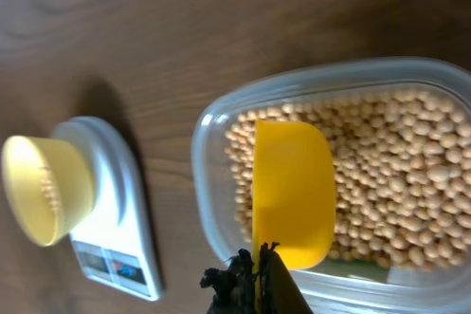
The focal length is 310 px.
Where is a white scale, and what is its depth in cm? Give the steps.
Position in the image: (112, 241)
Edges: (87, 117), (122, 291)
Apparent size = √((122 - 87)² + (291 - 117)²) = 177 px
Real size ≈ 22.0 cm
Depth = focal length · real size / apparent size = 310 · 22.0 / 177 = 38.5 cm
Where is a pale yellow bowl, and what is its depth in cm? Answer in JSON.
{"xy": [24, 165], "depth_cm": 35.2}
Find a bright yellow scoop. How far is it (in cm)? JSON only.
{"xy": [293, 176], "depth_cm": 11.7}
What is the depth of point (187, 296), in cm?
34.5
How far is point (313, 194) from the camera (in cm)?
11.8
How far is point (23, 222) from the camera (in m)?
0.351
